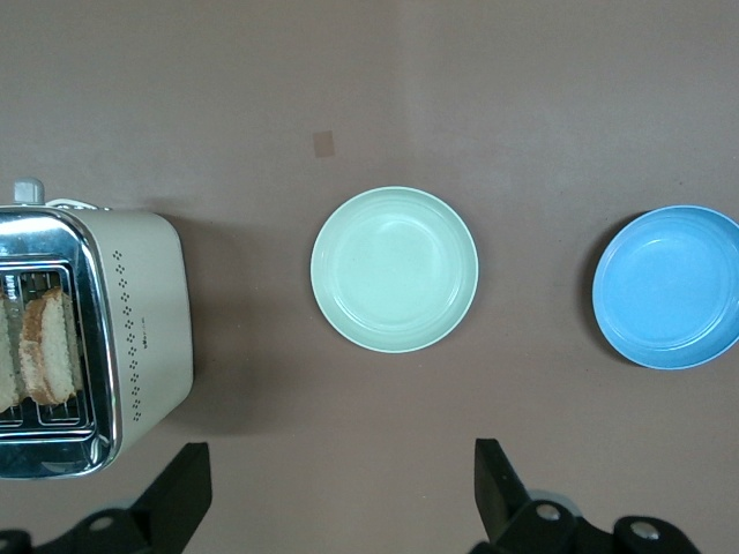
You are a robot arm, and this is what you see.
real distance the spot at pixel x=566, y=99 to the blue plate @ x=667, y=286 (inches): 10
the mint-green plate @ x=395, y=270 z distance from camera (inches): 22
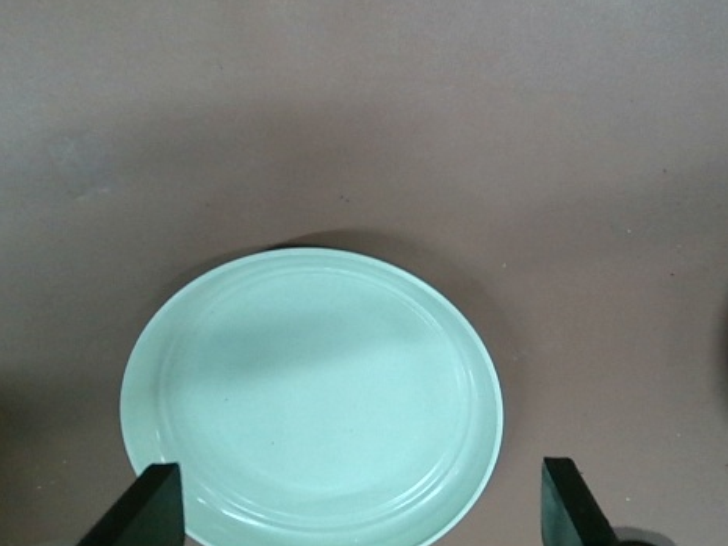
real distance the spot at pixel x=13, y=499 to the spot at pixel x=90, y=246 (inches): 7
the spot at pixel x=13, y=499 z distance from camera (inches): 15
